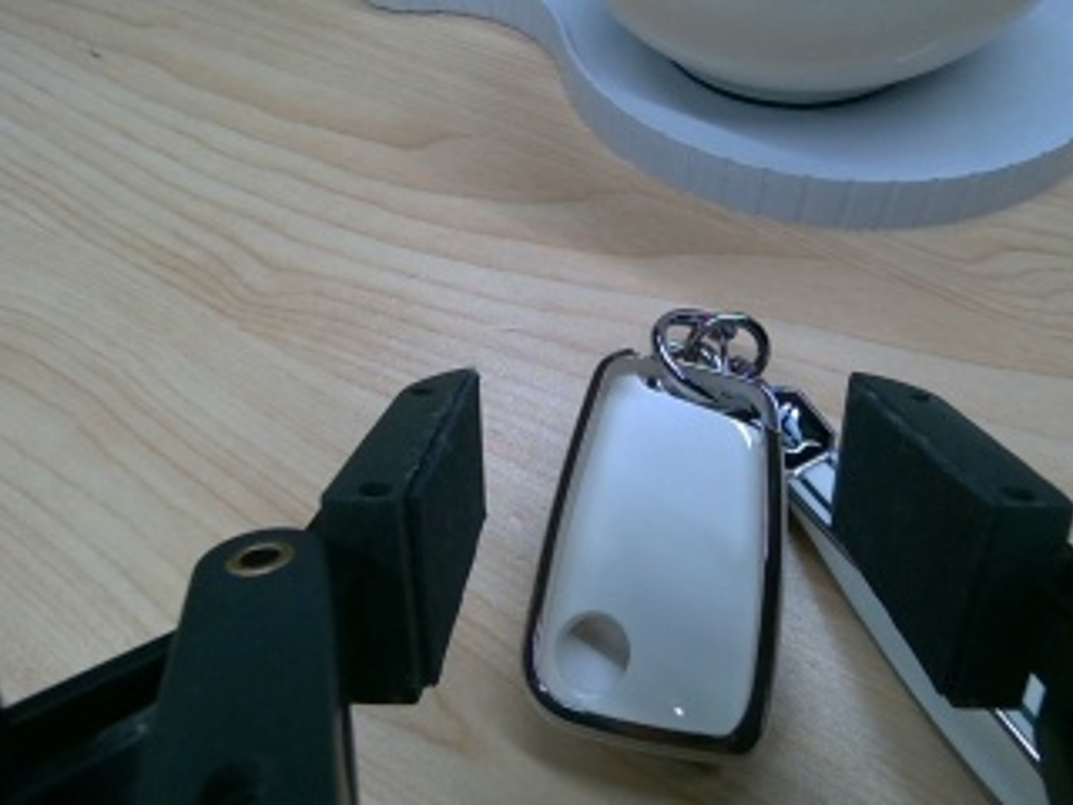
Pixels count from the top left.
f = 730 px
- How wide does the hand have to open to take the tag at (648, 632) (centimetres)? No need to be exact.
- Approx. 4 centimetres
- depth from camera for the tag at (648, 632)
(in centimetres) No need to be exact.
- Approx. 12 centimetres
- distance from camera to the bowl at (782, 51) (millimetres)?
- Approx. 158 millimetres
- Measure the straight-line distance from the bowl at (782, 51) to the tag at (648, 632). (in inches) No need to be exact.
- Approx. 5 inches
